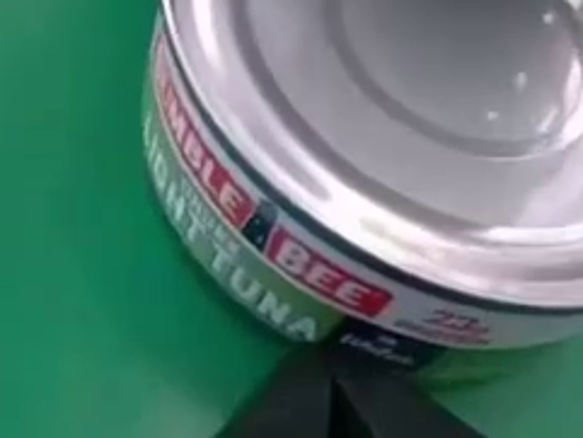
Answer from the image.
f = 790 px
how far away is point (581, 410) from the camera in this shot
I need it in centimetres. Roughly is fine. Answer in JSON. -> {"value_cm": 12}
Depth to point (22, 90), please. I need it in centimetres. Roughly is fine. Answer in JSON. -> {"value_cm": 12}
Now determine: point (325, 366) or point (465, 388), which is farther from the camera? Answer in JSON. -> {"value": "point (465, 388)"}
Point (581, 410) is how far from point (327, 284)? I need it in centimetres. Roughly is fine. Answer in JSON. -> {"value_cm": 6}
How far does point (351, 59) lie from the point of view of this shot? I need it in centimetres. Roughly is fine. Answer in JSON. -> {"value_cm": 10}
